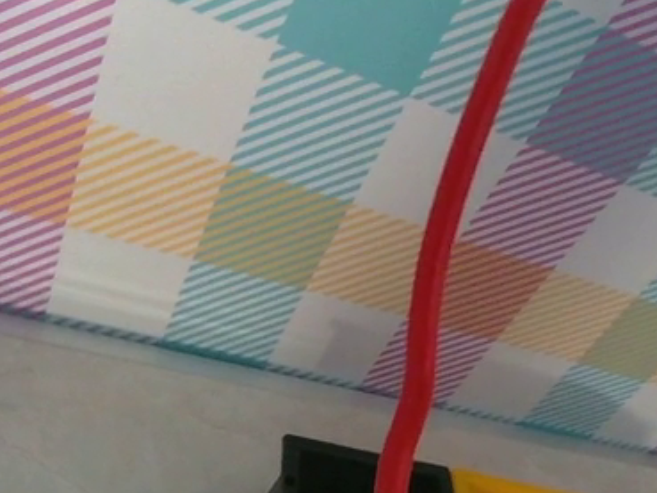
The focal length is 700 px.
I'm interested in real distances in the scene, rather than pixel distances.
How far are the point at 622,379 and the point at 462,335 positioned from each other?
181 millimetres

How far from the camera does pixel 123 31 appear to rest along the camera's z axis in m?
0.409

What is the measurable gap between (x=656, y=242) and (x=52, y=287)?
1.501 ft

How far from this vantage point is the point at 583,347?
604mm

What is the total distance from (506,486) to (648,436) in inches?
12.48

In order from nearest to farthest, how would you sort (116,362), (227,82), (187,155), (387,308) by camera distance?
(227,82), (187,155), (116,362), (387,308)

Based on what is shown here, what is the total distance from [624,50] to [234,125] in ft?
0.805

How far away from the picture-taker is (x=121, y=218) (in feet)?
1.605

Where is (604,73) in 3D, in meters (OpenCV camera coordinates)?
(0.174, -0.108, 0.437)

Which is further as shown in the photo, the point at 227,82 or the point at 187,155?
the point at 187,155

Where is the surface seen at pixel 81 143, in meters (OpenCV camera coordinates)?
(-0.152, -0.063, 0.452)

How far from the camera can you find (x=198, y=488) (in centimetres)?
46.7

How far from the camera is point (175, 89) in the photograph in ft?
1.421

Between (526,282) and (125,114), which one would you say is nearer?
(125,114)

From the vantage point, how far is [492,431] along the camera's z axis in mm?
640

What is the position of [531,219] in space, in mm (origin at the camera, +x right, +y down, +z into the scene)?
(149, -19, 508)

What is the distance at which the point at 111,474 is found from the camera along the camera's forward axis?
17.79 inches

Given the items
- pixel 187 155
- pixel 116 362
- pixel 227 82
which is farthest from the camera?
pixel 116 362

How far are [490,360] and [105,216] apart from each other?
338 mm

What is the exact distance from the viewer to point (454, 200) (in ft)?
0.210

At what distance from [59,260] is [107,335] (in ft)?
0.240

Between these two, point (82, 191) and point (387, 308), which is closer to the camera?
point (82, 191)

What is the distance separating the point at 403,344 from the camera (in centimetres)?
58.7
